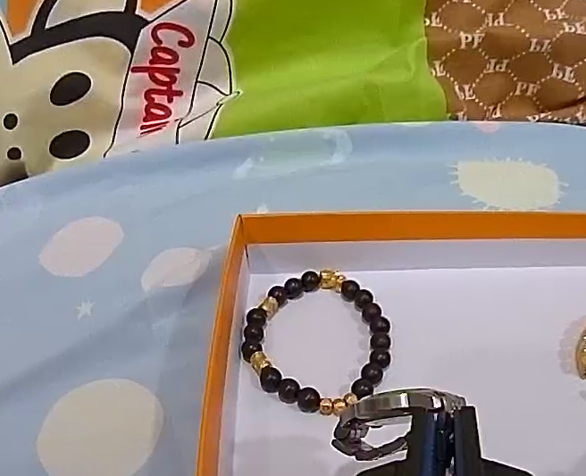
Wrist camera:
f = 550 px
<question>Camera-to-surface at x=372, y=207 range?</question>
<answer>28.3 centimetres.</answer>
<question>Find the distance between the surface at x=426, y=471 and the camera.</question>
<answer>9.0 centimetres.</answer>
<question>quick check: the surface at x=162, y=307 or the surface at x=550, y=96 closer to cam?</question>
<answer>The surface at x=162, y=307.</answer>
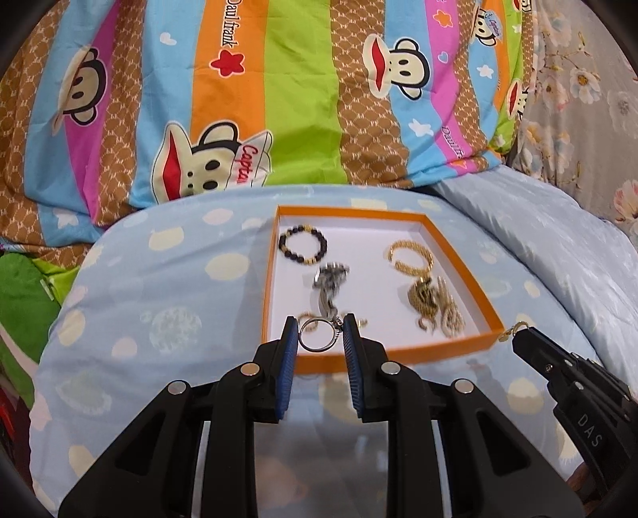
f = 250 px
<question>Camera-to-surface at x=246, y=343 range?</question>
<answer>18.1 centimetres.</answer>
<question>Find the distance between the surface at x=245, y=402 and the camera.</question>
<answer>6.2 centimetres.</answer>
<question>quick check: the surface at x=440, y=90 or the surface at x=224, y=307 closer to cam?</question>
<answer>The surface at x=224, y=307.</answer>
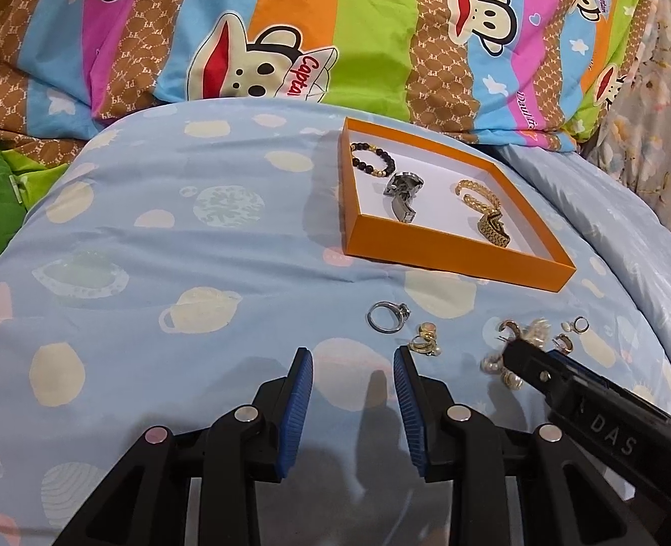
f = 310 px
<question>Camera-to-surface at x=150, y=180 range?</question>
<answer>20.7 centimetres.</answer>
<question>Find the distance between the surface at x=128, y=192 and the camera.</question>
<answer>19.2 centimetres.</answer>
<question>quick check: the surface at x=575, y=128 or the surface at x=353, y=393 closer to cam?</question>
<answer>The surface at x=353, y=393.</answer>
